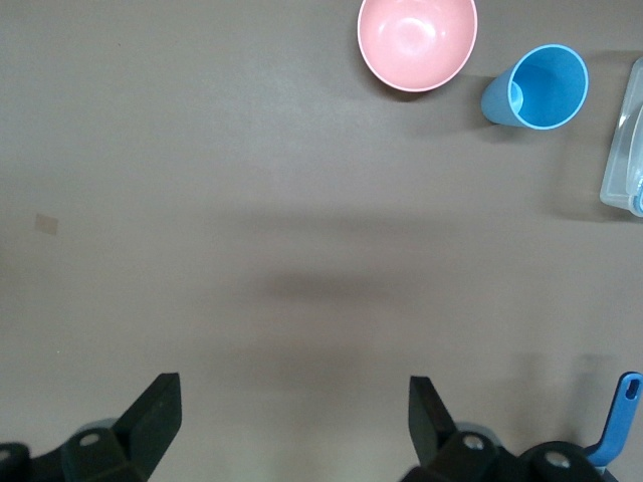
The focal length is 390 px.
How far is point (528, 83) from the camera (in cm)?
47.6
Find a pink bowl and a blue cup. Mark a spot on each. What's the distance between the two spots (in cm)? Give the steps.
Pink bowl: pixel (416, 40), depth ≈ 47.2 cm
Blue cup: pixel (543, 88), depth ≈ 45.9 cm
Gap across the image ≈ 16.1 cm
Depth gap = 47.2 − 45.9 = 1.3 cm
Straight-line distance = √(gap across the image² + depth gap²) = √(16.1² + 1.3²) = 16.2 cm
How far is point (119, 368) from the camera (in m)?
0.583
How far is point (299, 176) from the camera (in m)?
0.521
